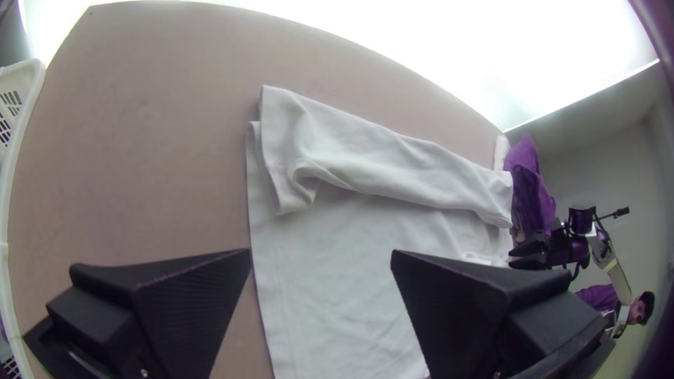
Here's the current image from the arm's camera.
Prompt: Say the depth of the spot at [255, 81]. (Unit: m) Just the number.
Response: 0.252

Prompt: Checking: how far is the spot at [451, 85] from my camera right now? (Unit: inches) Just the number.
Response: 25.8

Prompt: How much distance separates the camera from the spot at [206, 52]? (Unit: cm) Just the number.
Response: 22.9

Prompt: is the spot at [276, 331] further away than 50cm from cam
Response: No

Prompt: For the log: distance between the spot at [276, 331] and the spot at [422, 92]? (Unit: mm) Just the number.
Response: 473

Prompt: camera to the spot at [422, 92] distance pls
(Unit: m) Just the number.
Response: 0.427

